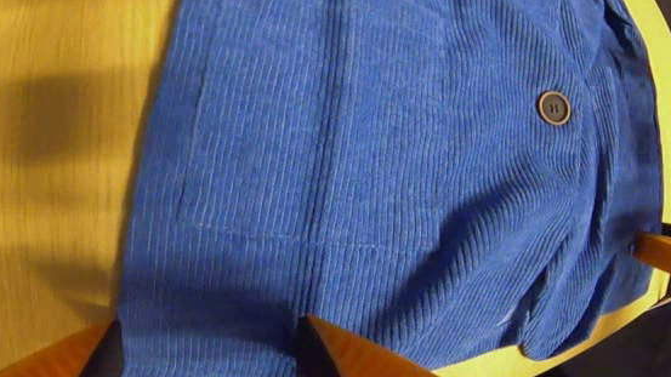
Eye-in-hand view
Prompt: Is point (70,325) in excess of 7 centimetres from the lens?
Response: yep

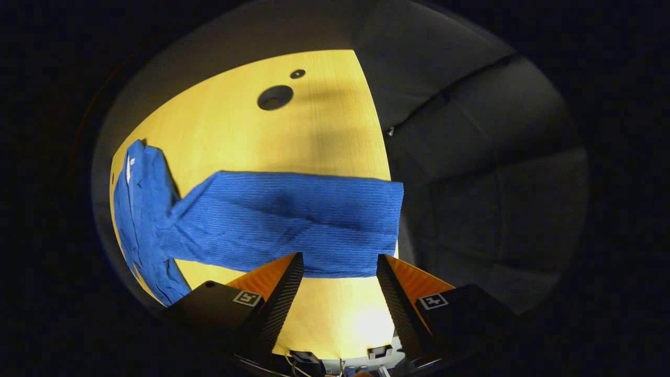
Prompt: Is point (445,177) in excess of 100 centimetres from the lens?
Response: nope

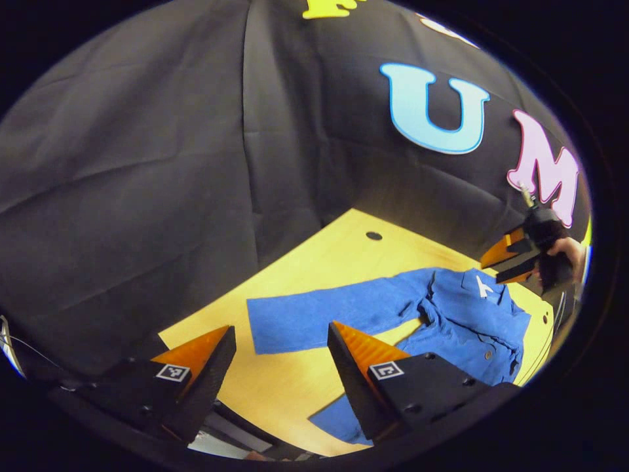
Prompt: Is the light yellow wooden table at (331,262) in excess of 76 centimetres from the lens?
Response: nope

